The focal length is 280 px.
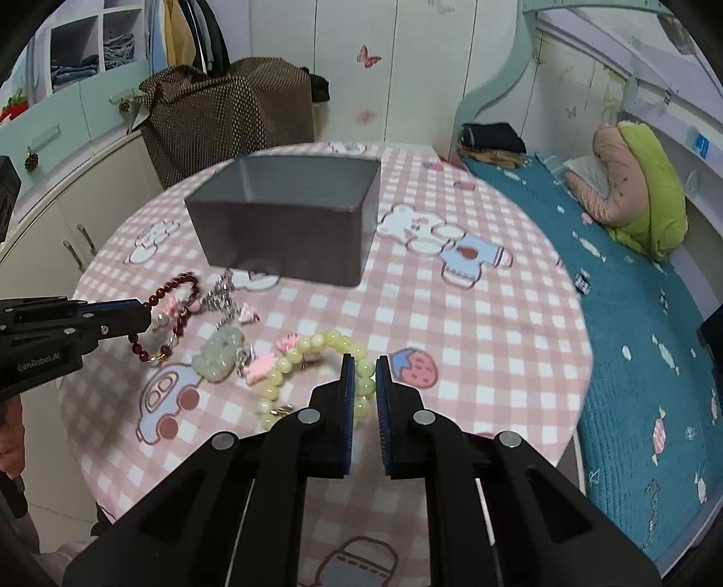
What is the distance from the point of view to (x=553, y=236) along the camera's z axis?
77.4 cm

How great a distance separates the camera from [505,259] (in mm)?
238

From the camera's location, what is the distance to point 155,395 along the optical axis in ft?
0.461

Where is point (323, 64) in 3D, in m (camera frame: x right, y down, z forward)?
(-0.194, -1.169, 1.058)

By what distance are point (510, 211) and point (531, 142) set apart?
1.473m

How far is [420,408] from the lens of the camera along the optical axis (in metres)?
0.086

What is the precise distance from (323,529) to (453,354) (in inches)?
5.20

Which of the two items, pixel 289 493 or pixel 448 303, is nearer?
pixel 289 493

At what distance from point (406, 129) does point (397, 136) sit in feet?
0.214

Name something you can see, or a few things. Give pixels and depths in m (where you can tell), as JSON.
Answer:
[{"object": "grey open box", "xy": [289, 226], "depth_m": 0.177}, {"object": "round pink-checked table", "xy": [475, 339], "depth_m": 0.180}, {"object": "pale green jade pendant", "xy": [219, 355], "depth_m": 0.163}, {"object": "silver chain", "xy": [222, 294]}, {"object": "pale yellow bead bracelet", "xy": [312, 366]}, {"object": "brown dotted bag", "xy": [226, 118], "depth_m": 0.631}]

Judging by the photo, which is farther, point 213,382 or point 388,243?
point 388,243

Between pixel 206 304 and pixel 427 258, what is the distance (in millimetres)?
187

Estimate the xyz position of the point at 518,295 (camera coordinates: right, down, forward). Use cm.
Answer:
(13.0, 0.2, 20.7)

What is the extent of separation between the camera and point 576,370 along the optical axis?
0.513 ft

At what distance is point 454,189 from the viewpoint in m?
0.331

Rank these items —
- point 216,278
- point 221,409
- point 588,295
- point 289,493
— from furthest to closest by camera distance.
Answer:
1. point 588,295
2. point 216,278
3. point 221,409
4. point 289,493

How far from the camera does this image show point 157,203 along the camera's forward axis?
1.043ft

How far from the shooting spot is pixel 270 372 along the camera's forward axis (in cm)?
15.3
